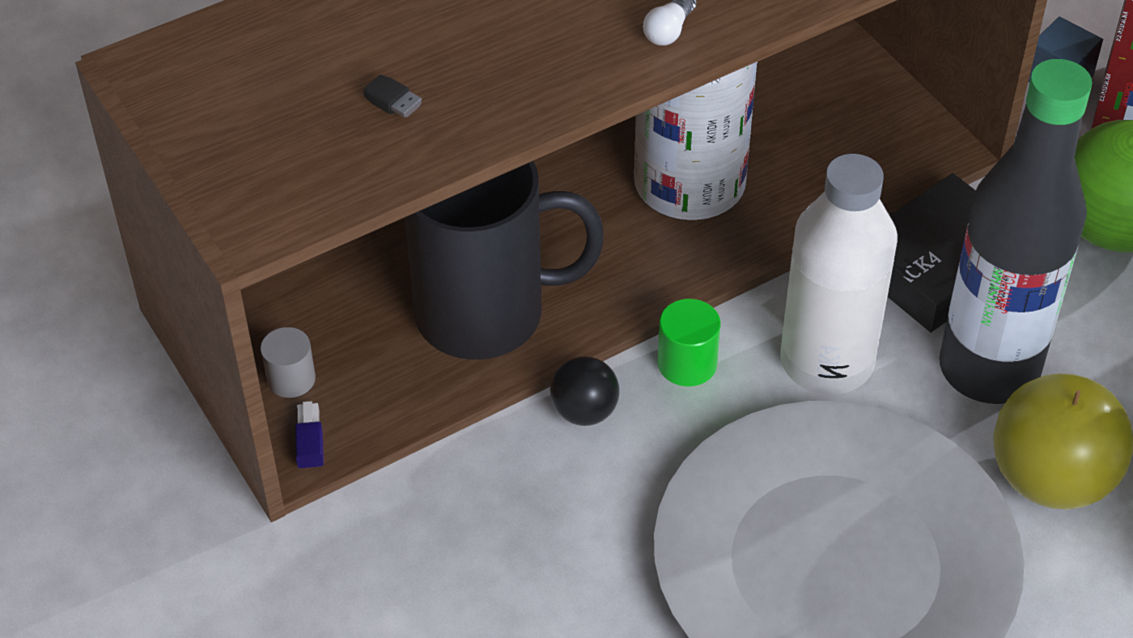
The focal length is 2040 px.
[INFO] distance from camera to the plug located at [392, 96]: 104.5 centimetres
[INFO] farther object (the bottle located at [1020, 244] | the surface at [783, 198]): the surface at [783, 198]
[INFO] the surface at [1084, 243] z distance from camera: 126.3 centimetres
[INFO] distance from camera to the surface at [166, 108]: 105.4 centimetres
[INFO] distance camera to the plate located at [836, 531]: 112.4 centimetres
